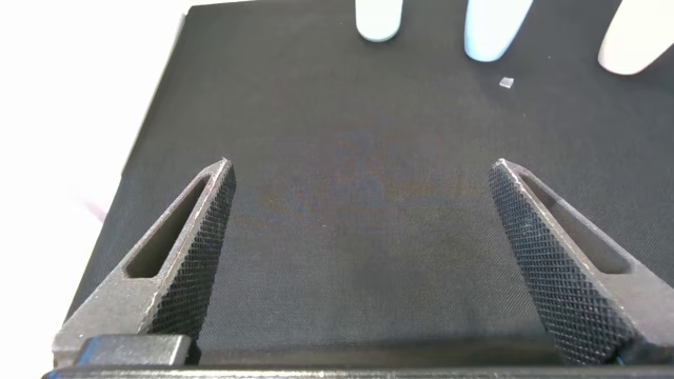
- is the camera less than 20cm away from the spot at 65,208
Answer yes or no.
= no
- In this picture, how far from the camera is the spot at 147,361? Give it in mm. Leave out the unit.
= 59
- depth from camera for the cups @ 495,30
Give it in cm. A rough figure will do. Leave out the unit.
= 42
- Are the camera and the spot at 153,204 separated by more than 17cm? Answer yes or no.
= yes
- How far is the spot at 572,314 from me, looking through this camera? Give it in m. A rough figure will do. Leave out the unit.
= 0.08
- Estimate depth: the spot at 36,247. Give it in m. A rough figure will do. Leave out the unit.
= 0.33
